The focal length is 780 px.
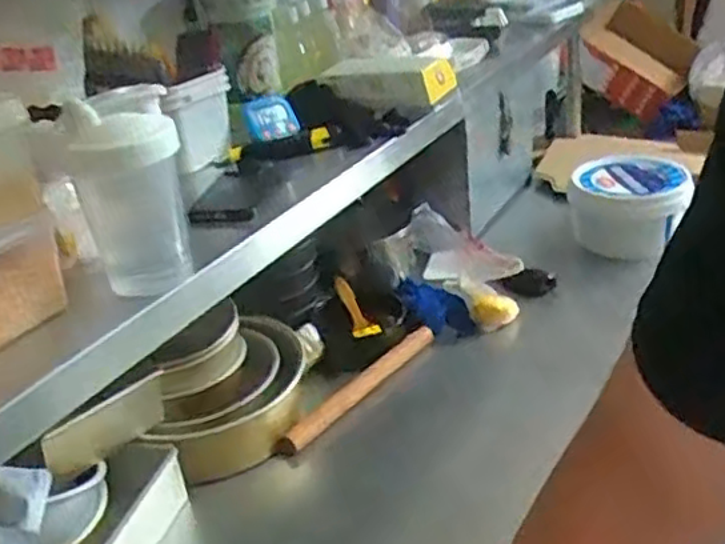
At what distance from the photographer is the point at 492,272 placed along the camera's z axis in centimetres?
118.7

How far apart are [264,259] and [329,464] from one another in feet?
0.971

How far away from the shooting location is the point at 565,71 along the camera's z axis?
1.720m

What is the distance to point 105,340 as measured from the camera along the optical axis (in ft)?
2.063

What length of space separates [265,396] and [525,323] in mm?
415

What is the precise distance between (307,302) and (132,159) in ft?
1.768

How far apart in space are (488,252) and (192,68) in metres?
0.511

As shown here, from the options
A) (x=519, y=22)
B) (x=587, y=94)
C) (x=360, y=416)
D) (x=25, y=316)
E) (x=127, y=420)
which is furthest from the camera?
(x=587, y=94)

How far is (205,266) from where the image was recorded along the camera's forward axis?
2.316ft

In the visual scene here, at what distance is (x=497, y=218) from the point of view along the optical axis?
4.867ft

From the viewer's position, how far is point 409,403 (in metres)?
1.010

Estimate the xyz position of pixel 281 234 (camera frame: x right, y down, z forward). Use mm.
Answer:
(-80, -38, 784)

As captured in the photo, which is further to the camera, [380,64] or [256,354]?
[380,64]

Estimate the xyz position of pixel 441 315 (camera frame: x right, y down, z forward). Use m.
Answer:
(0.117, 0.064, 1.142)

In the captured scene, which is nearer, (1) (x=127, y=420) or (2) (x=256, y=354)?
(1) (x=127, y=420)

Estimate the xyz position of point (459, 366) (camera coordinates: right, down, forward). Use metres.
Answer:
(0.134, 0.130, 1.070)

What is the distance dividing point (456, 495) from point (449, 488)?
1.2 centimetres

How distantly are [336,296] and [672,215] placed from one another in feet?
1.840

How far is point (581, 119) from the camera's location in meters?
1.761

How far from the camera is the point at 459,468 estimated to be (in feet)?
3.043

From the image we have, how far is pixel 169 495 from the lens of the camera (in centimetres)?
85.7

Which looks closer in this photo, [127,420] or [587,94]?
[127,420]

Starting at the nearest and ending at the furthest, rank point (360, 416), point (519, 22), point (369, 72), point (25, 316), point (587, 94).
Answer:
point (25, 316)
point (360, 416)
point (369, 72)
point (519, 22)
point (587, 94)
